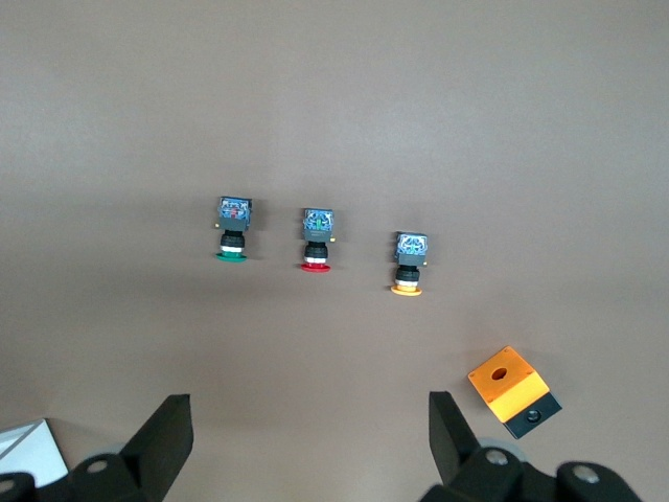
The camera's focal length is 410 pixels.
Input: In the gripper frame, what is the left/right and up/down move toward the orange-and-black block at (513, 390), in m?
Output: right by 0.228 meters, down by 0.144 meters
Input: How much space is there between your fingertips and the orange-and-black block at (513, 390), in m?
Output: 0.408 meters
